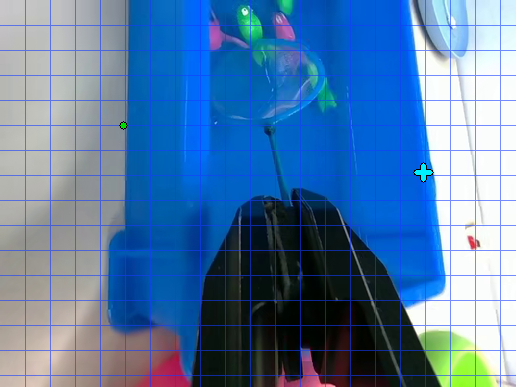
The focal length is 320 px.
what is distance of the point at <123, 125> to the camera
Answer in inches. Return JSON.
{"result_in": 6.8}
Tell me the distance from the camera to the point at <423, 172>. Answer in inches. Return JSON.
{"result_in": 8.6}
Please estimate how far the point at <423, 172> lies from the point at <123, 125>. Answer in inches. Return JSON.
{"result_in": 7.7}
